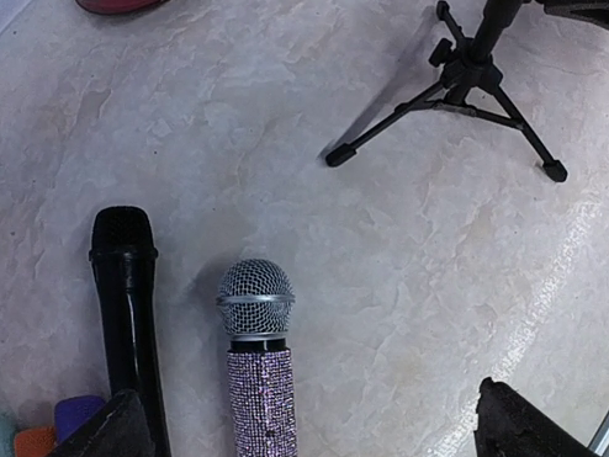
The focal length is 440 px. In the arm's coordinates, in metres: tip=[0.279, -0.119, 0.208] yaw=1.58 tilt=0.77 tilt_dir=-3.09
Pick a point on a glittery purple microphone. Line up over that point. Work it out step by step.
Glittery purple microphone: pixel (254, 296)
Going straight down, the gripper lands at: (325, 363)
Error right in the picture ~ -0.040 m
Error up in the picture ~ 0.043 m
Picture right, in the arm's axes = (cos(yaw), sin(yaw)) = (cos(1.58), sin(1.58)) = (-0.009, 1.000)
Picture up, in the arm's axes = (-sin(yaw), cos(yaw)) = (-1.000, -0.009)
Move = error right * picture right + error up * picture up = -0.040 * (-0.009, 1.000) + 0.043 * (-1.000, -0.009) = (-0.043, -0.040) m
Target = tip + move = (0.279, -0.119) + (-0.043, -0.040) = (0.236, -0.159) m
Distance to move = sqrt((-0.043)**2 + (-0.040)**2) = 0.059 m
Already lined up (within 0.02 m)? 0.059 >= 0.02, so no
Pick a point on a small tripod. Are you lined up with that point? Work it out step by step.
Small tripod: pixel (469, 68)
Going straight down, the gripper lands at: (325, 363)
Error right in the picture ~ 0.106 m
Error up in the picture ~ 0.184 m
Picture right, in the arm's axes = (cos(yaw), sin(yaw)) = (cos(1.58), sin(1.58)) = (-0.009, 1.000)
Picture up, in the arm's axes = (-sin(yaw), cos(yaw)) = (-1.000, -0.009)
Move = error right * picture right + error up * picture up = 0.106 * (-0.009, 1.000) + 0.184 * (-1.000, -0.009) = (-0.185, 0.104) m
Target = tip + move = (0.279, -0.119) + (-0.185, 0.104) = (0.094, -0.015) m
Distance to move = sqrt((-0.185)**2 + 0.104**2) = 0.212 m
Lined up (within 0.02 m)? 0.212 >= 0.02, so no
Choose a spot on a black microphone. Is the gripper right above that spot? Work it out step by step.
Black microphone: pixel (123, 253)
Going straight down, the gripper lands at: (325, 363)
Error right in the picture ~ -0.128 m
Error up in the picture ~ 0.071 m
Picture right, in the arm's axes = (cos(yaw), sin(yaw)) = (cos(1.58), sin(1.58)) = (-0.009, 1.000)
Picture up, in the arm's axes = (-sin(yaw), cos(yaw)) = (-1.000, -0.009)
Move = error right * picture right + error up * picture up = -0.128 * (-0.009, 1.000) + 0.071 * (-1.000, -0.009) = (-0.070, -0.129) m
Target = tip + move = (0.279, -0.119) + (-0.070, -0.129) = (0.209, -0.248) m
Distance to move = sqrt((-0.070)**2 + (-0.129)**2) = 0.147 m
Lined up (within 0.02 m)? 0.147 >= 0.02, so no
